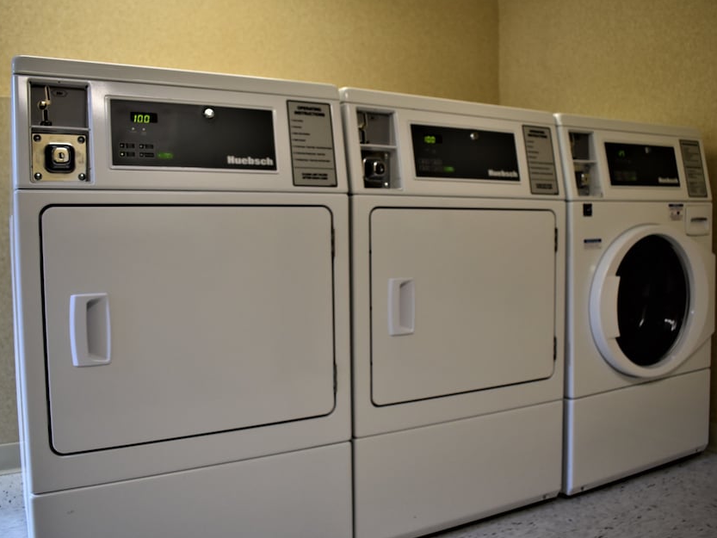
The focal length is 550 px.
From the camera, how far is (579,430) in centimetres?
203

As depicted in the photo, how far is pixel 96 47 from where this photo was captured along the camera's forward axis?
2328 mm

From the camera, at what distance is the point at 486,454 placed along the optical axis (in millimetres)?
1865

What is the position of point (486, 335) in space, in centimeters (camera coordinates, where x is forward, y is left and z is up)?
(187, -44, -23)

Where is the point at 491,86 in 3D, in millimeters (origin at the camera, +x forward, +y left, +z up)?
(3442, -834, 1148)

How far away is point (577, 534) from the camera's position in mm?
1801

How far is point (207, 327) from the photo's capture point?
148 centimetres

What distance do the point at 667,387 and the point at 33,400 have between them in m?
2.24

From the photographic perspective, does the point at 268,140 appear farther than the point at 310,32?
No

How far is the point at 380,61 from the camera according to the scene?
3.00m

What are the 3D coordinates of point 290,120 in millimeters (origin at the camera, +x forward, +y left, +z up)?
(1601, 198, 434)

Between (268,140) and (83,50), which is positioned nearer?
(268,140)

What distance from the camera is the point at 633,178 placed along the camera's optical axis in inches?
85.5

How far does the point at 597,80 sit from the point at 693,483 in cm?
196

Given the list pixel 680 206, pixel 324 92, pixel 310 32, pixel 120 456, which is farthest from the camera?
pixel 310 32

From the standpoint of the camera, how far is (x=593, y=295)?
2030 millimetres

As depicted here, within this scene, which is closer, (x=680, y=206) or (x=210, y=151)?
(x=210, y=151)

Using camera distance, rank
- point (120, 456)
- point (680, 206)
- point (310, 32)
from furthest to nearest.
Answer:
point (310, 32)
point (680, 206)
point (120, 456)

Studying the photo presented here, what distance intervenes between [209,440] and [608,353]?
1.45 m

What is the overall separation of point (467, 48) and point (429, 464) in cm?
254

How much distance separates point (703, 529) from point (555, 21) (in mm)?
2589

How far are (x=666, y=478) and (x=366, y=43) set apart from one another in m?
2.50

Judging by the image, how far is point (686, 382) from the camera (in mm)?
2278
